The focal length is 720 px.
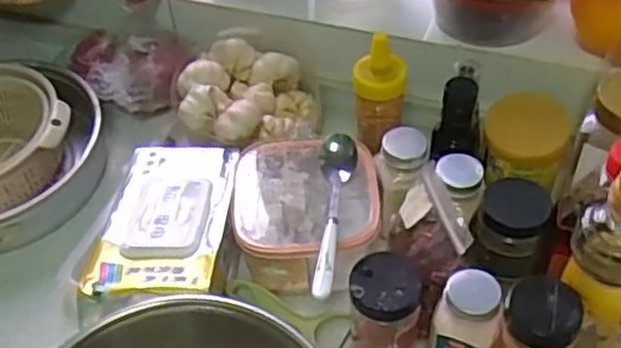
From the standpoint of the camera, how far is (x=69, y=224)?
0.767m

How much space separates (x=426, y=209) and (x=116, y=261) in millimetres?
274

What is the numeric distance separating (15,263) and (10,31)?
393 mm

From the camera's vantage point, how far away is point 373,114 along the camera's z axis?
71.0 cm

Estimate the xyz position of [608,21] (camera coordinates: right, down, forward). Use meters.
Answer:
(0.290, -0.149, 0.712)

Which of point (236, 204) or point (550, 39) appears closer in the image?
point (236, 204)

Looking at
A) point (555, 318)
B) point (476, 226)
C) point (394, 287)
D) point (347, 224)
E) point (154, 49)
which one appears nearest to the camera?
point (555, 318)

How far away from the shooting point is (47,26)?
988 millimetres

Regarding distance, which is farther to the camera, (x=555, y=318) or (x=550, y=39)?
(x=550, y=39)

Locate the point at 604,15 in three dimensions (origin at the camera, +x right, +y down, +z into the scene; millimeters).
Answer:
(287, -155, 713)

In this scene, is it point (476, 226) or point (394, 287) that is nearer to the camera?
point (394, 287)

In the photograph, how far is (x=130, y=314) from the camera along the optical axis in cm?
55.2

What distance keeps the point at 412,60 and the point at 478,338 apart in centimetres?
34.7

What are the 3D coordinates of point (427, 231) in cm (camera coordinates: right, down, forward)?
(10.0, 5.0, 62.0)

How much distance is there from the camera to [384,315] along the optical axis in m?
0.560

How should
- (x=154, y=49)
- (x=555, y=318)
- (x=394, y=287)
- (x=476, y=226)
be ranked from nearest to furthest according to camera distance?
(x=555, y=318), (x=394, y=287), (x=476, y=226), (x=154, y=49)

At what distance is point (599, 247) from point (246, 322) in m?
0.263

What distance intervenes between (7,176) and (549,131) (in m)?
0.550

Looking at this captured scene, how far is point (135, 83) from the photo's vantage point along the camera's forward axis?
82.6cm

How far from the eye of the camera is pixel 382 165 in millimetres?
693

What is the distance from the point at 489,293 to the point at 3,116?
2.061ft

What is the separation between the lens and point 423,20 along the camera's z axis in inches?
33.00

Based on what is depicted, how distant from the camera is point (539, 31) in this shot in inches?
30.40
